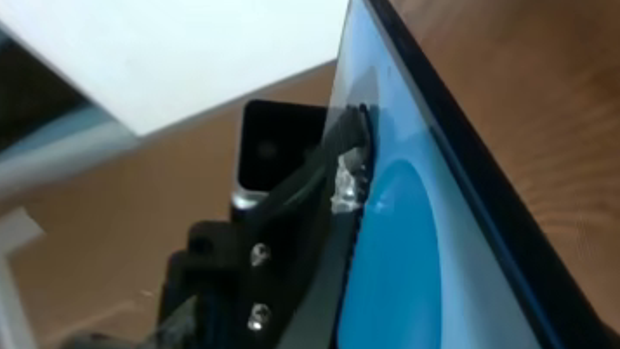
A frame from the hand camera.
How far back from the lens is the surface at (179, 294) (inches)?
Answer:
7.4 in
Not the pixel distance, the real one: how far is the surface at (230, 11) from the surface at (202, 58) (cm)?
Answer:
10.4 cm
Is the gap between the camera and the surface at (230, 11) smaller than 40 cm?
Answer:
no
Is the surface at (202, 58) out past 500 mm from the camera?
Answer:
yes
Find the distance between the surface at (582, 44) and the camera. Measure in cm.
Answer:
29.8 cm
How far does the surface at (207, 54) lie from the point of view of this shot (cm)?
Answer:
69.8 cm
